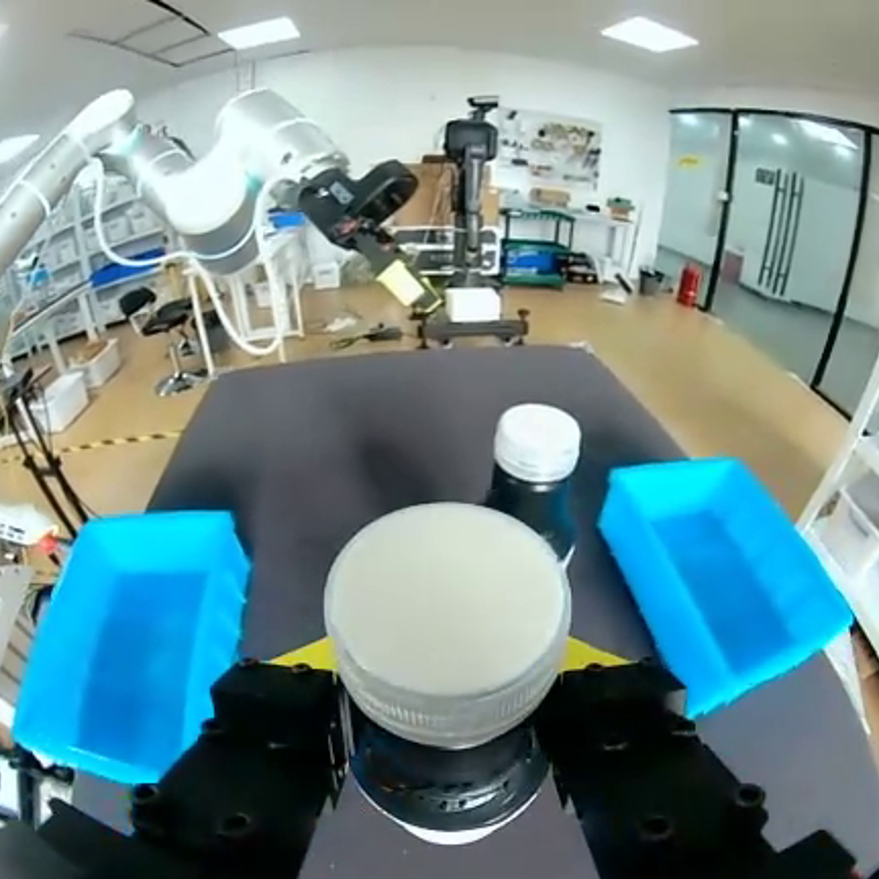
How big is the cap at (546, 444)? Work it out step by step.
Real size ≈ 3.9 cm
Endpoints: (495, 434), (577, 451)
Apparent size = √((577 − 495)² + (451 − 434)²) = 84 px
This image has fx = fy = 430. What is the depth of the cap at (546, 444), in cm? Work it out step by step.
Distance from the camera = focal length × real size ÷ apparent size = 430 × 3.9 ÷ 84 = 20.0 cm
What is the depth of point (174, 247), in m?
2.970
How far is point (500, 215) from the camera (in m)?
3.561
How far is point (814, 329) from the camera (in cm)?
248.8
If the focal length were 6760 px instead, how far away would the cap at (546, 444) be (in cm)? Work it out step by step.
Distance from the camera = focal length × real size ÷ apparent size = 6760 × 3.9 ÷ 84 = 313.9 cm
